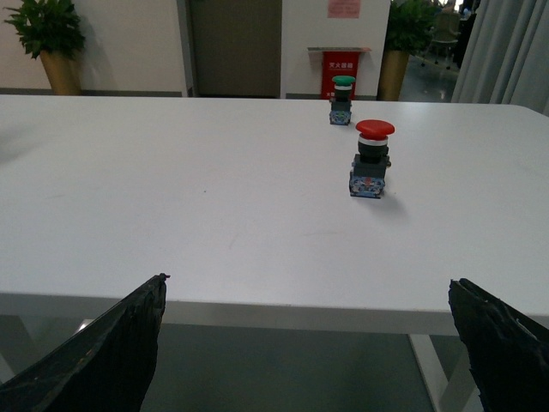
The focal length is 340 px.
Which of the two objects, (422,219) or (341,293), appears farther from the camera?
(422,219)

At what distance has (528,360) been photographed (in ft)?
0.233

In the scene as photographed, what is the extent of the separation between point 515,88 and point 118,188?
58.93 inches

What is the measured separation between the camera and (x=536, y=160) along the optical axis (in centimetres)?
46.6

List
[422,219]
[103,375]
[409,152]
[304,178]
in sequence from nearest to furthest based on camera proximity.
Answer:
[103,375]
[422,219]
[304,178]
[409,152]

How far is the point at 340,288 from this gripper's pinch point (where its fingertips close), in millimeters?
162

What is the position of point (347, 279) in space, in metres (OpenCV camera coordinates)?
(0.056, 0.053, 0.262)

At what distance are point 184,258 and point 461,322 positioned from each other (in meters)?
0.228

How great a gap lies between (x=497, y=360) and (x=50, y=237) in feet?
1.134

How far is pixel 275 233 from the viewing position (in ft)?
1.030

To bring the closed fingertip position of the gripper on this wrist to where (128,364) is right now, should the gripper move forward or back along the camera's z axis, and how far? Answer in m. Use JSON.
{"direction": "back", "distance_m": 0.023}

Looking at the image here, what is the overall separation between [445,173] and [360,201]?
0.460ft

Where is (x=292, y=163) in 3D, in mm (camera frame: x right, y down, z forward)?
(23, -61, 448)

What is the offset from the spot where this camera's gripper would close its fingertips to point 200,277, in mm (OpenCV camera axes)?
(-65, 29, 163)

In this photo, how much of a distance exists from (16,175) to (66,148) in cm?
9.0

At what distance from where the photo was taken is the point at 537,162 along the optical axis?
457 mm

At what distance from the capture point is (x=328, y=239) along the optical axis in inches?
12.01

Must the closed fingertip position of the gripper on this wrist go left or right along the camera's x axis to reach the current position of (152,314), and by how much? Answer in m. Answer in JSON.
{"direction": "left", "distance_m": 0.040}

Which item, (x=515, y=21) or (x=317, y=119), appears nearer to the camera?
(x=317, y=119)

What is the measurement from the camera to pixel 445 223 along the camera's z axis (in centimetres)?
32.7

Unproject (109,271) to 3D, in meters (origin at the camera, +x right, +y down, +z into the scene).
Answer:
(-0.131, 0.049, 0.270)

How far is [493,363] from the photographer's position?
0.081 m

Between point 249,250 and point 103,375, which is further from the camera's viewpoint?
point 249,250

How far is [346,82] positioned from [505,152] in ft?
0.858

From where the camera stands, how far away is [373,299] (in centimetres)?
24.4

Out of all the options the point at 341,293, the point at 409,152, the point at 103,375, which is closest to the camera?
the point at 103,375

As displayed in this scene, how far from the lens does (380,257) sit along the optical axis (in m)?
0.284
